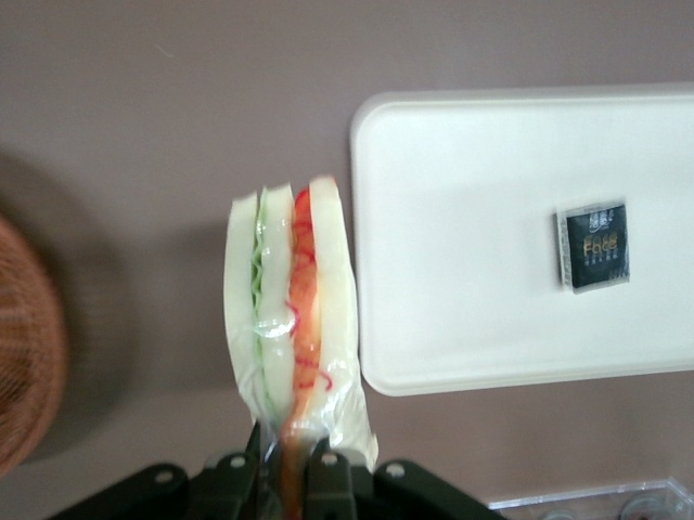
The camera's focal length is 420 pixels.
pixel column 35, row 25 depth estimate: 316 mm
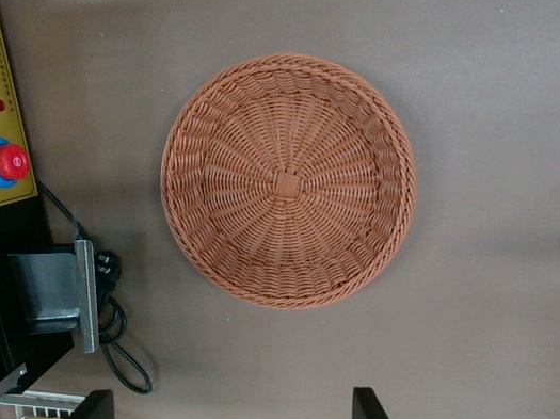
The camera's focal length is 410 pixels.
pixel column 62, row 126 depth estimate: 549 mm
